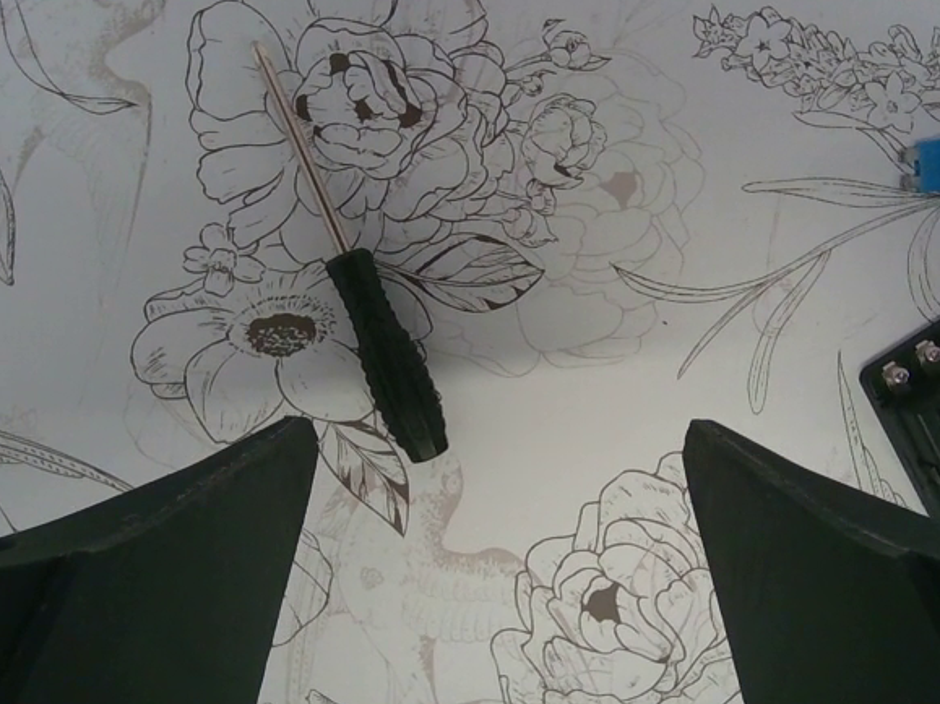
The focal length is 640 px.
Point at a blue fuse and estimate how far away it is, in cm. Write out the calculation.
Pixel: (932, 158)
Endpoints: (928, 140), (928, 193)
Apparent span = 193 - 140 = 53 px
True span ~ 1.9 cm
Distance = focal length * true span / apparent span = 640 * 1.9 / 53 = 22.9 cm
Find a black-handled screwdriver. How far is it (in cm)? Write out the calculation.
Pixel: (405, 396)
Endpoints: (254, 44), (432, 458)
Apparent span = sqrt((432 - 254)**2 + (458 - 44)**2) = 451 px
True span ~ 14.9 cm
Distance = focal length * true span / apparent span = 640 * 14.9 / 451 = 21.1 cm
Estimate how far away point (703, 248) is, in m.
0.23
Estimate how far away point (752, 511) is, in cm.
10.9
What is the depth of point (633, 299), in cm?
23.0
